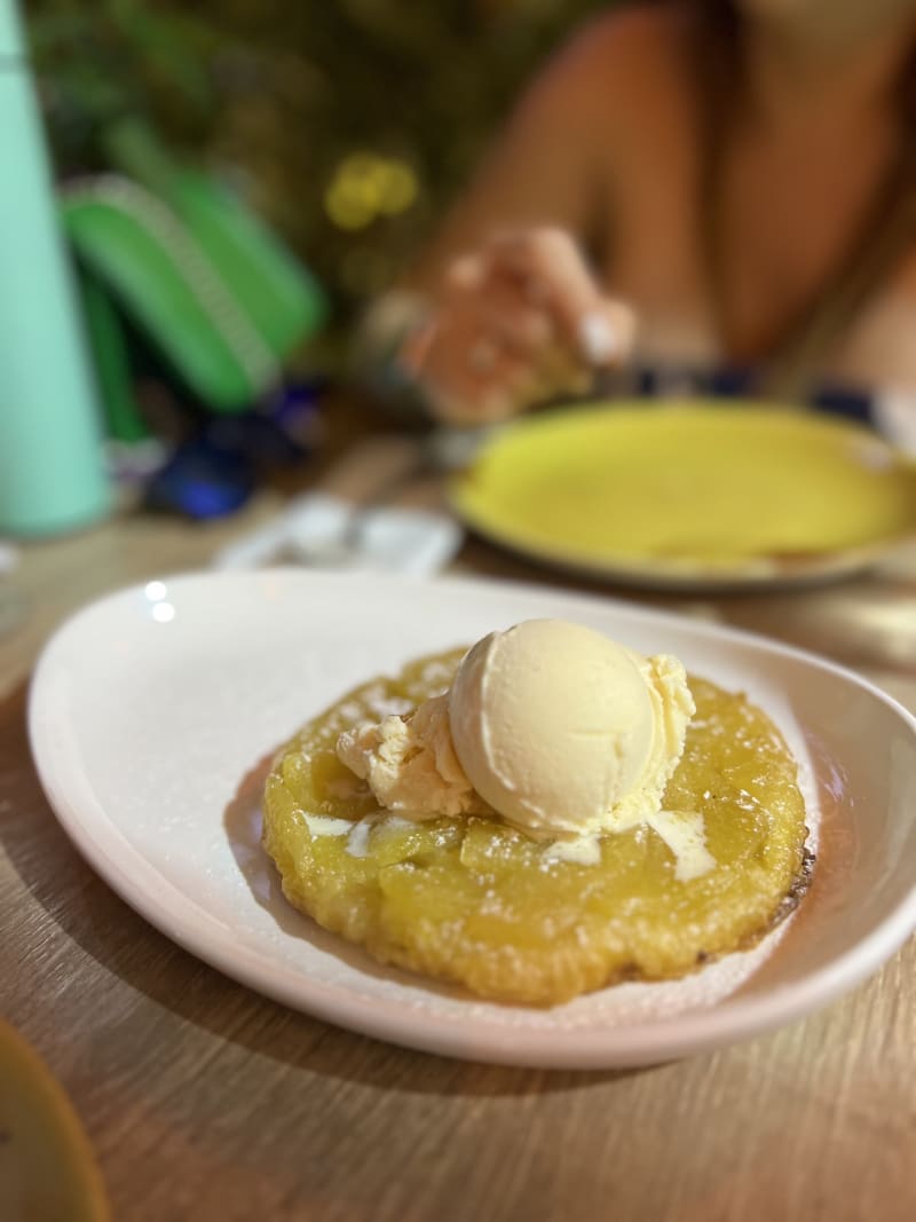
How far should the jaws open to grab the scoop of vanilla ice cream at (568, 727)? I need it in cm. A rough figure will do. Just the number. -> 6
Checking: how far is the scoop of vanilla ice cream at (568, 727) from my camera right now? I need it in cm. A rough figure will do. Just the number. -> 35
